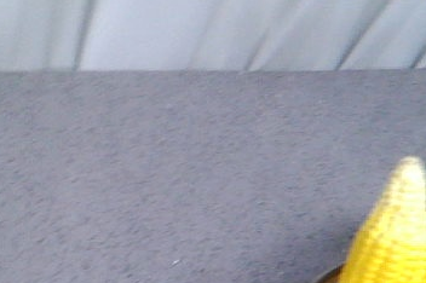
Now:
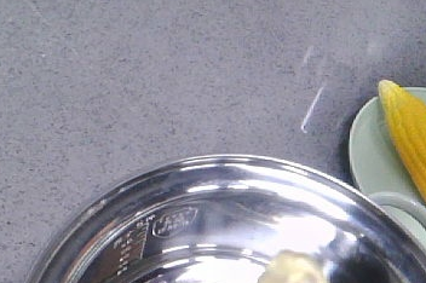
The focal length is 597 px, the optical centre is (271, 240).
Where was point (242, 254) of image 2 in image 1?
out of view
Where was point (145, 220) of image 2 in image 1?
out of view
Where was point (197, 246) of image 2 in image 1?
out of view
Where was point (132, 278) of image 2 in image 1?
out of view
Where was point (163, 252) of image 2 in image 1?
out of view
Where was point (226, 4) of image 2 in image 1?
[412, 146]
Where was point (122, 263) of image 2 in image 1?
out of view
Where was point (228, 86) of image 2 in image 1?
hidden
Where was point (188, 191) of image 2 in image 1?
out of view
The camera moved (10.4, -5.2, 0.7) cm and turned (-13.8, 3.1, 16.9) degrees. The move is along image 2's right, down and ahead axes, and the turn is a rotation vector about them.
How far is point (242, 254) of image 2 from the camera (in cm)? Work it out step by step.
Same point in image 1: out of view, so can't triangulate
Estimated depth ≈ 38.6 cm
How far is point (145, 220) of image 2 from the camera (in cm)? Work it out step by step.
Same point in image 1: out of view, so can't triangulate
Estimated depth ≈ 32.9 cm
